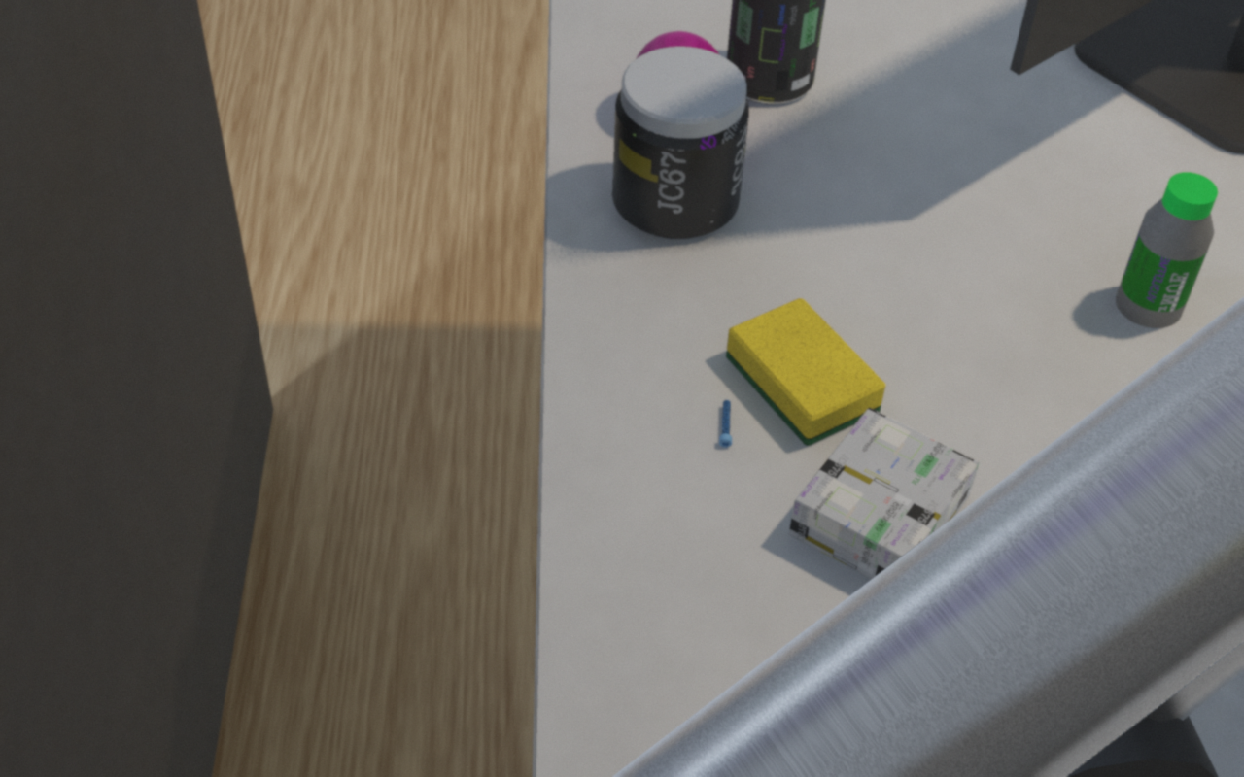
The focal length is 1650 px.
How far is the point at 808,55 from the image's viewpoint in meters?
1.176

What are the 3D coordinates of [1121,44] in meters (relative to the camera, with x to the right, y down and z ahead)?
(0.378, -0.261, 1.249)

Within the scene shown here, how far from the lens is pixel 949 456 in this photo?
0.937 metres

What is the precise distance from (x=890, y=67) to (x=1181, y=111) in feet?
0.695

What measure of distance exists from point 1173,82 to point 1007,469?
41.0 centimetres

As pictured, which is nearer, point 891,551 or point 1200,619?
point 1200,619

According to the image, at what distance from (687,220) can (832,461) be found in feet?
0.742

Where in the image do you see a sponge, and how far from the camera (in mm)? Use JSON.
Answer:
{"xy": [804, 370], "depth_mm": 987}

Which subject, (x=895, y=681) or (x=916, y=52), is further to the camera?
(x=916, y=52)

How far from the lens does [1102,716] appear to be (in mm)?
474

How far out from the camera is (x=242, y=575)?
1749mm

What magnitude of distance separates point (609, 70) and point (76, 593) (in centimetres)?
53.6

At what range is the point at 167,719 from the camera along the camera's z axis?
1421 mm

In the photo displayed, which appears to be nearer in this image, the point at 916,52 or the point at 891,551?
the point at 891,551

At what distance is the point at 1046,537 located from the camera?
0.477 m

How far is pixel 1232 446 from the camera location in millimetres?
471

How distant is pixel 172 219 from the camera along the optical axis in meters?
1.423

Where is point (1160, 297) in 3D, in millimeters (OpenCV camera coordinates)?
(339, -57, 1038)

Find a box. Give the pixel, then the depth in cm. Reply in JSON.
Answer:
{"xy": [881, 494], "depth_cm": 91.6}
